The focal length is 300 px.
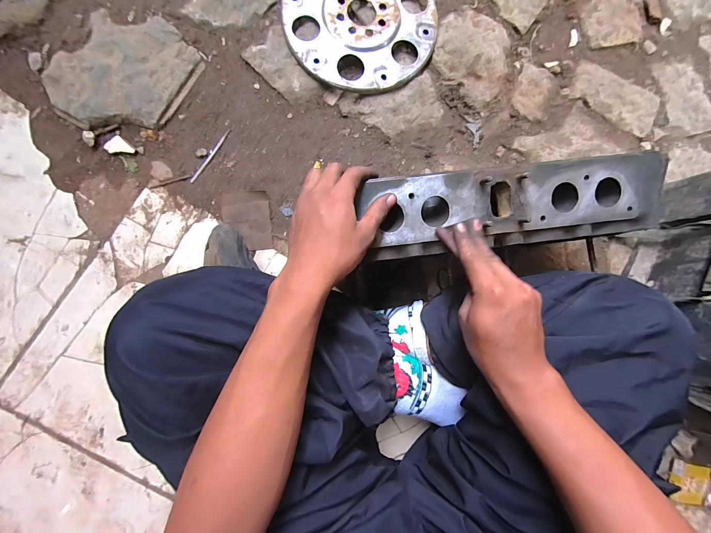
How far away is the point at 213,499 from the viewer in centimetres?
23.4

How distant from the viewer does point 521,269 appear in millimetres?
530

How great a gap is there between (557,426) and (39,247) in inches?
27.84

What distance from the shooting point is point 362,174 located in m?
0.33

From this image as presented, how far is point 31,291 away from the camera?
455mm

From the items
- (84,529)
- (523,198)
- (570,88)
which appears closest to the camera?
(523,198)

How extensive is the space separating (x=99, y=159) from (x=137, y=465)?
0.47 metres

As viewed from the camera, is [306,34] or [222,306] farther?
[306,34]

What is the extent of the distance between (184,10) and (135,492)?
2.478 feet

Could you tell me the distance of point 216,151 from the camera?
1.649 ft

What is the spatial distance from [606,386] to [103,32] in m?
0.82

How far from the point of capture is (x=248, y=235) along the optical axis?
500 millimetres

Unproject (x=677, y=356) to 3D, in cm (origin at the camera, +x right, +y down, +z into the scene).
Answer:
(31.6, 8.9, 29.6)

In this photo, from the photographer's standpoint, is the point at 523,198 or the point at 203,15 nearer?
the point at 523,198

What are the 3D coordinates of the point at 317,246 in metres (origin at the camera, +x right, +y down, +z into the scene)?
(-0.036, -0.019, 0.283)

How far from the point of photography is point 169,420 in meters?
0.27

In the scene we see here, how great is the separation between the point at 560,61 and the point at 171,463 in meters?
0.87

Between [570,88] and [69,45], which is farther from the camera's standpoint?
[570,88]

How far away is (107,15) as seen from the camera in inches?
18.48

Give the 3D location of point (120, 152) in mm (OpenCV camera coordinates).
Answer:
(-372, -181, 475)

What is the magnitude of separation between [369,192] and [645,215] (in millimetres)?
344

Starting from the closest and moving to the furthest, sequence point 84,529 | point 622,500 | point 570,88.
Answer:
point 622,500, point 84,529, point 570,88

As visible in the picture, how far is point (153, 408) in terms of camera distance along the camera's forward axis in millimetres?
266
